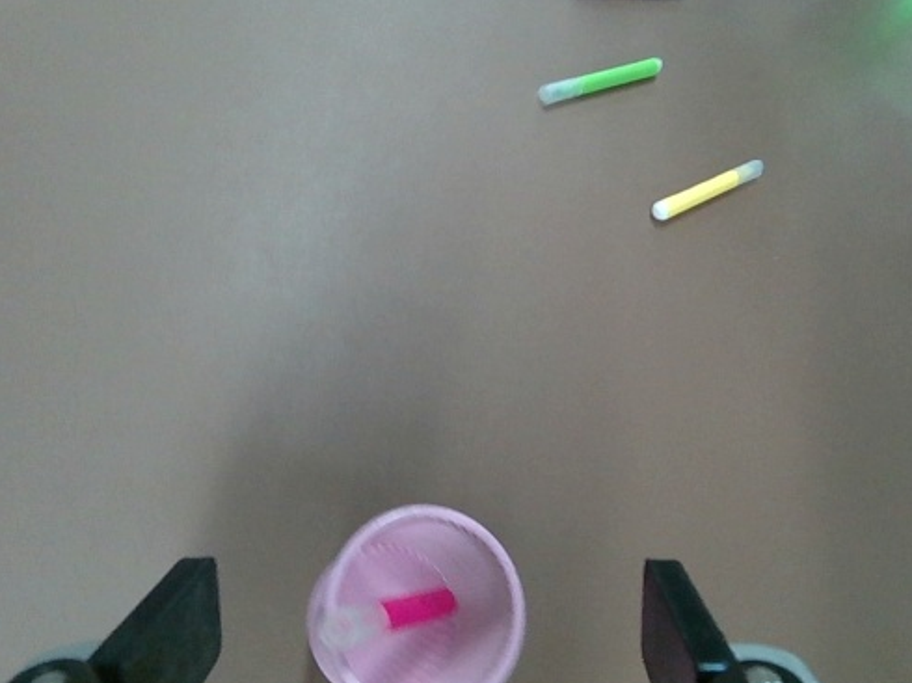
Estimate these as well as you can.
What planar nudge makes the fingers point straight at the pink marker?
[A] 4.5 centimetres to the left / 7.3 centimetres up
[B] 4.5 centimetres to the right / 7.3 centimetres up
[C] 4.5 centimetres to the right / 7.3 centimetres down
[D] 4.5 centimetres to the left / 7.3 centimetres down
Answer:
[D]
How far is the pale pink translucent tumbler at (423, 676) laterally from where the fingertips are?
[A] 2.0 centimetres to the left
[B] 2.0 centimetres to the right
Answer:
[A]
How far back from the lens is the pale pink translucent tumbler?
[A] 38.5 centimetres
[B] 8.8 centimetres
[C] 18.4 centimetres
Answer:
[A]
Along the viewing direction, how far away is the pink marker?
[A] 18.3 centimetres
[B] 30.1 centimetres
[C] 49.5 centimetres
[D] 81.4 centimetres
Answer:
[B]
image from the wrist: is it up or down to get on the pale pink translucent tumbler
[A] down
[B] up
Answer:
[A]
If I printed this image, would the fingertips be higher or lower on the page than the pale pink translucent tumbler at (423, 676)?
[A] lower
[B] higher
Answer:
[B]
